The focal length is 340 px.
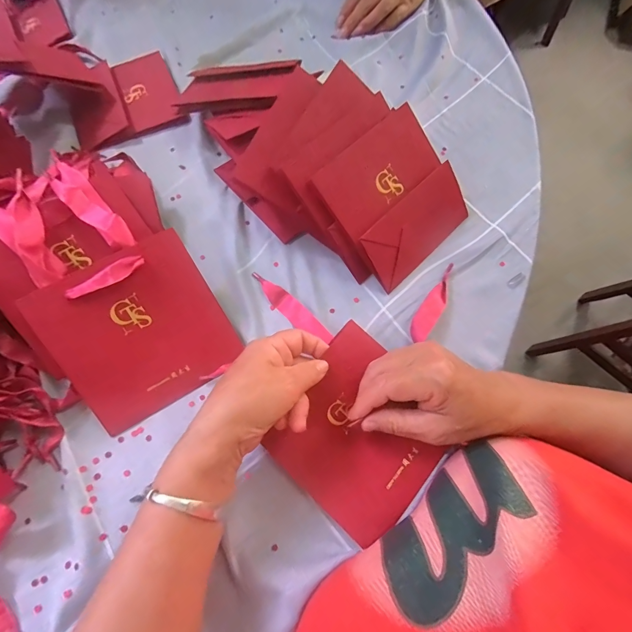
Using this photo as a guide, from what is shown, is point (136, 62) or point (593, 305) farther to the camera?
point (593, 305)

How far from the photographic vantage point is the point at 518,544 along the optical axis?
0.190 metres

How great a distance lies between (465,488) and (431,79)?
1.654ft

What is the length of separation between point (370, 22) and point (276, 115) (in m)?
0.306

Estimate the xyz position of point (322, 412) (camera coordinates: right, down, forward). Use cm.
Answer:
(0.6, 8.7, 30.3)

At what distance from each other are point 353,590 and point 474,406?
0.491ft

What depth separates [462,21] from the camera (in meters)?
0.530

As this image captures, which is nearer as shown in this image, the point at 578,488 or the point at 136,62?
the point at 578,488

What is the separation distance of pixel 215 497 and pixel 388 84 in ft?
1.772

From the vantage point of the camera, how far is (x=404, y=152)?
0.346 metres

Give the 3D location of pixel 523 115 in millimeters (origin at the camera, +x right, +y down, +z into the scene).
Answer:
(276, -266, 449)

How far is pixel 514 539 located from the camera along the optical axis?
19.3cm

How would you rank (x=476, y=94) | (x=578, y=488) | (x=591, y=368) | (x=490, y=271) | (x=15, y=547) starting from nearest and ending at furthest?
(x=578, y=488) < (x=15, y=547) < (x=490, y=271) < (x=476, y=94) < (x=591, y=368)

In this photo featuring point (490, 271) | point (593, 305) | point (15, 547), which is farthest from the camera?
point (593, 305)

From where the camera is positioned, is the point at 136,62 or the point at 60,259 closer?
the point at 60,259

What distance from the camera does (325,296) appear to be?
1.157ft

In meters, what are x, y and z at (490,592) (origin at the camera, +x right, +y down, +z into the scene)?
(0.093, 0.148, 0.181)

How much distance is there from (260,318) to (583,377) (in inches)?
49.16

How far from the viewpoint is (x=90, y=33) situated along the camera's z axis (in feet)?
1.694

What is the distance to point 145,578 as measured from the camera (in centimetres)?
19.7

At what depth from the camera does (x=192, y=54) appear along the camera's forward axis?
49.2 cm

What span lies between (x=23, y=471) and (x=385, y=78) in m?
0.616

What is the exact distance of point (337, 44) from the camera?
19.62 inches
